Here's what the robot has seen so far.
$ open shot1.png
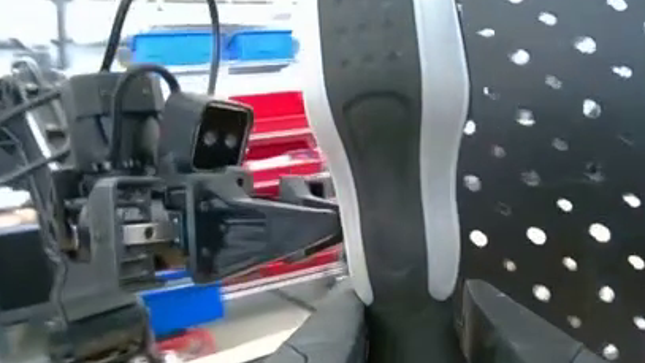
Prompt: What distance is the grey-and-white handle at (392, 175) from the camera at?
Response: 8.3 cm.

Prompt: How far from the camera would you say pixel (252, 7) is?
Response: 411.4 cm.

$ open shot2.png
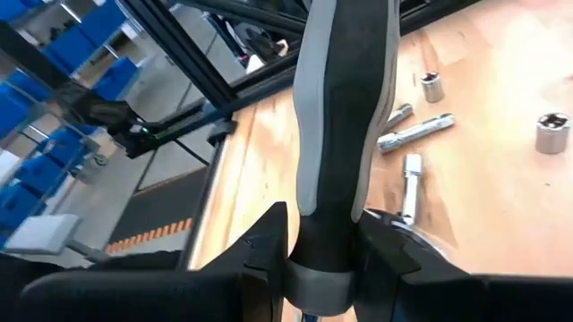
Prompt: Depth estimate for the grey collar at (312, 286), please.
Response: 8.0 cm.

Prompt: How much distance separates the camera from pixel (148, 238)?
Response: 178.0 cm.

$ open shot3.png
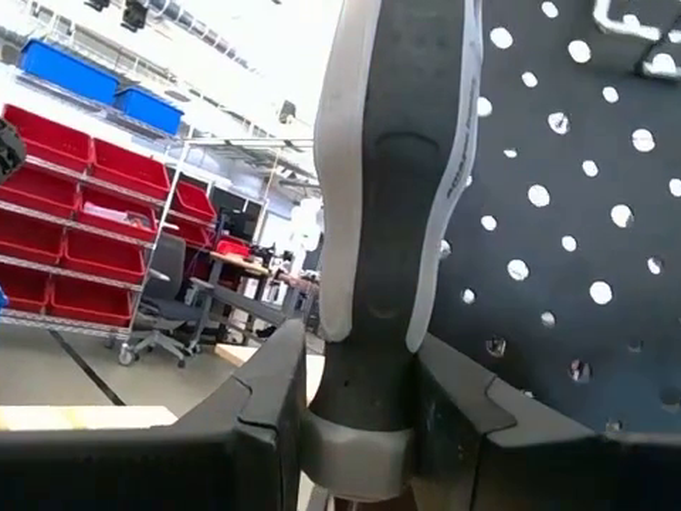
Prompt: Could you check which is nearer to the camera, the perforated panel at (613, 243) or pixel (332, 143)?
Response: Pixel (332, 143).

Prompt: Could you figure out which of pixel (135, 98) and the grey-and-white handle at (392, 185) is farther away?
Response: Pixel (135, 98).

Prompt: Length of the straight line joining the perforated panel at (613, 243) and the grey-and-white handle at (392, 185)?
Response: 11.0 cm.

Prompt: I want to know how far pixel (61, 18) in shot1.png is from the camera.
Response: 402.6 cm.

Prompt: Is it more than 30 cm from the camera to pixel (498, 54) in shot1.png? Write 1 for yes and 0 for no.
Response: 0

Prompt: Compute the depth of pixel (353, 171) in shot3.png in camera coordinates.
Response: 7.6 cm.

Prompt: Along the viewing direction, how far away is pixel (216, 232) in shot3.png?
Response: 411.3 cm.

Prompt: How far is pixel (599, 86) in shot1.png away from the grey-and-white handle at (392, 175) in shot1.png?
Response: 15.2 cm.

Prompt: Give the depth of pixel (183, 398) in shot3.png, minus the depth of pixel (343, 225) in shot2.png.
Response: 279.8 cm.

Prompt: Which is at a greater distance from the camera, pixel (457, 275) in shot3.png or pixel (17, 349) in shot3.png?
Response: Pixel (17, 349) in shot3.png.

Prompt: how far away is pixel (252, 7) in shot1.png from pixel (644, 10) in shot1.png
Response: 418.6 cm.

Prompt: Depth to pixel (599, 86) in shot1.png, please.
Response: 19.4 cm.

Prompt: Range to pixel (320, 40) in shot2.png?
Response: 7.6 cm.

